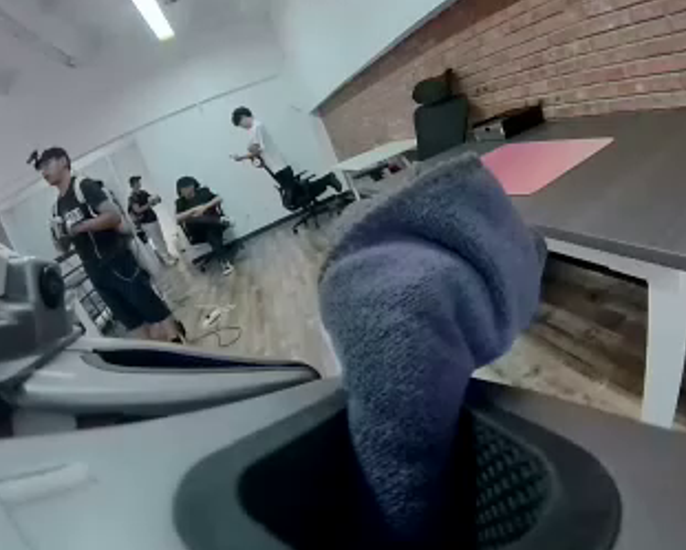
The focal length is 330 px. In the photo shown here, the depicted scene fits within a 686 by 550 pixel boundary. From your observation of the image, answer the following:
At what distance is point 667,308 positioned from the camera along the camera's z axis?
1.150 ft

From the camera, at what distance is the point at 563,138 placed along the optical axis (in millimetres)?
863

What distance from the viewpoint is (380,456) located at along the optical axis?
0.08 metres

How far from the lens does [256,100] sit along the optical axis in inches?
172.18

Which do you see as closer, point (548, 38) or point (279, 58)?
point (548, 38)

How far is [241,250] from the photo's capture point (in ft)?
15.30

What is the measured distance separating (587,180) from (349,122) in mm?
3462

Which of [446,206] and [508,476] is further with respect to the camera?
[446,206]

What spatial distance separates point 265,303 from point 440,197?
280.3 cm

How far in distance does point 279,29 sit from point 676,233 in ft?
16.42

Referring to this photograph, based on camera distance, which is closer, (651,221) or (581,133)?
(651,221)

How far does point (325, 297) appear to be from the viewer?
99mm

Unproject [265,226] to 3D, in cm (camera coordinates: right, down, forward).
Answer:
(-119.5, -72.2, 513.0)

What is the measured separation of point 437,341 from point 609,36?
131.4 centimetres

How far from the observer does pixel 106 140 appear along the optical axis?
412.9cm

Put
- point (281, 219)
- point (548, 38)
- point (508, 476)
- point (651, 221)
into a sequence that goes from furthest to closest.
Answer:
point (281, 219) > point (548, 38) > point (651, 221) > point (508, 476)

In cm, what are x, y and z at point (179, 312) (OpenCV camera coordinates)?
(-171.0, 42.4, 348.6)

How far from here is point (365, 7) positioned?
177.4 centimetres

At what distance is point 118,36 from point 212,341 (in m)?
4.04

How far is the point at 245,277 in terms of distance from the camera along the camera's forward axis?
359.8 cm

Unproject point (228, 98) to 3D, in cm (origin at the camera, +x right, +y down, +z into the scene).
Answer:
(-170.6, -241.2, 428.3)

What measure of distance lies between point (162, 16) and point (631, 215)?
4.26 metres

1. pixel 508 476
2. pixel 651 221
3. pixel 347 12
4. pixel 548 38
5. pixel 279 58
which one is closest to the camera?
pixel 508 476
